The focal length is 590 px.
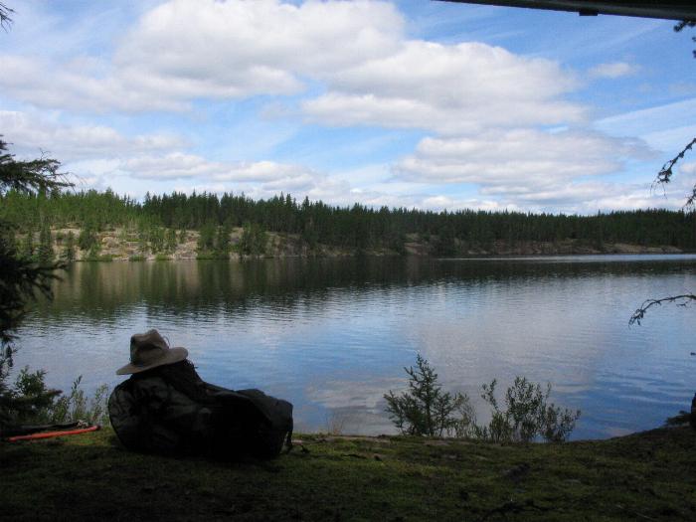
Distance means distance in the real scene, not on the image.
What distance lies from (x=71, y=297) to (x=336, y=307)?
86.2 feet

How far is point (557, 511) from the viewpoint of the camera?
529 cm

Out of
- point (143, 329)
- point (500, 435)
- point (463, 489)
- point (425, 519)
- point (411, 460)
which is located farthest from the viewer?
point (143, 329)

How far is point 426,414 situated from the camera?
14414 mm

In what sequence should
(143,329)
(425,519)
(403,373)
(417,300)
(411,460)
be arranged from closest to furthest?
(425,519) → (411,460) → (403,373) → (143,329) → (417,300)

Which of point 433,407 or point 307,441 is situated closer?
point 307,441

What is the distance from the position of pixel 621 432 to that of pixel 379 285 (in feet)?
178

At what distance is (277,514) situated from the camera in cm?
500

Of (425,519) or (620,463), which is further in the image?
(620,463)

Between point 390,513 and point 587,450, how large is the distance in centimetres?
488

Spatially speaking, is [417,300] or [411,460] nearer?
[411,460]

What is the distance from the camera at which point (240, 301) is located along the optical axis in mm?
53406

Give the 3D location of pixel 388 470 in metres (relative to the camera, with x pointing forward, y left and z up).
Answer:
(6.57, -0.45, -2.33)

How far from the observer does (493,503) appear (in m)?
5.41

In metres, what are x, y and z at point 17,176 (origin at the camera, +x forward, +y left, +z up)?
(6.50, 3.64, 0.93)

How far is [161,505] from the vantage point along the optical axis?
5.07m

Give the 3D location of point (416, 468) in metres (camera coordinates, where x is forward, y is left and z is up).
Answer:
(6.76, -0.78, -2.38)

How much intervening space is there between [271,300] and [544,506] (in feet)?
162

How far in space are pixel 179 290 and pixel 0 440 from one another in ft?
194

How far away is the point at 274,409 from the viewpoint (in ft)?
21.7

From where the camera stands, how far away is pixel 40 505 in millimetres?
4945

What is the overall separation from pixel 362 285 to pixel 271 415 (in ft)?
210

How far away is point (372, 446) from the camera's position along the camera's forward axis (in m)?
8.12
